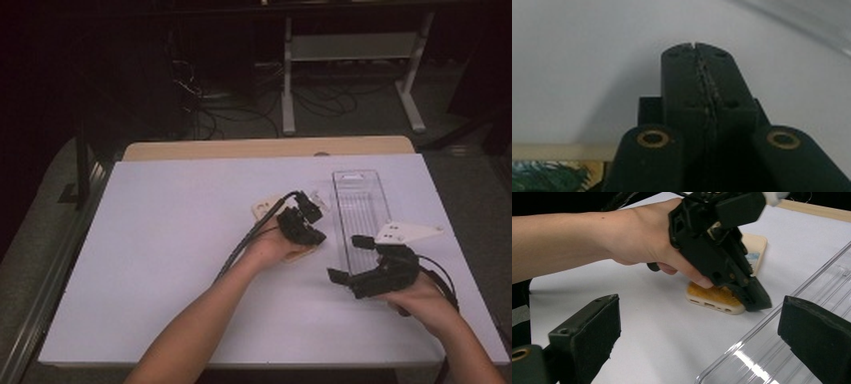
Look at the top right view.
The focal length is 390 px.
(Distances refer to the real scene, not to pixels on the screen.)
Determine the distance from the spot at (609, 0) to the spot at (590, 131).
~1.6 in
Less than 2 in from the camera: is that where the spot at (595, 103) is?
no
By how much does the camera's distance to the spot at (609, 0) exceed its distance to the spot at (543, 153)?
~0.8 in
What depth does the camera see the spot at (557, 83) at?
~4.4 in
